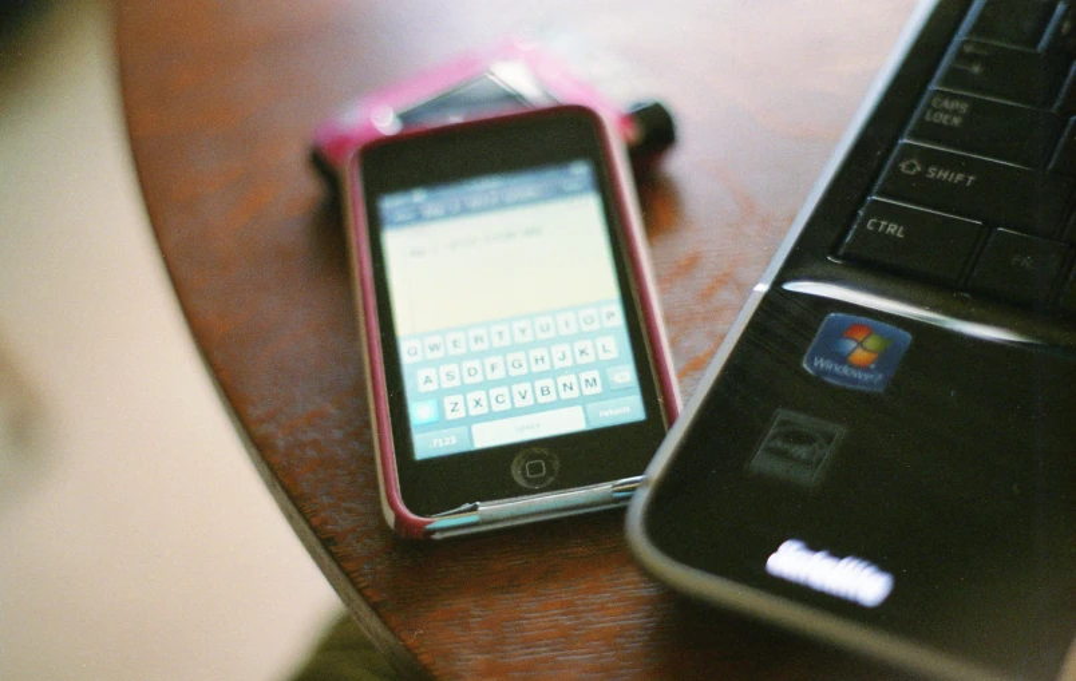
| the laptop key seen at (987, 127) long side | 1.2 in |
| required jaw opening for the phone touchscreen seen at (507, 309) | 1.9 in |
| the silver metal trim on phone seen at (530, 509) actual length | 1.7 in |
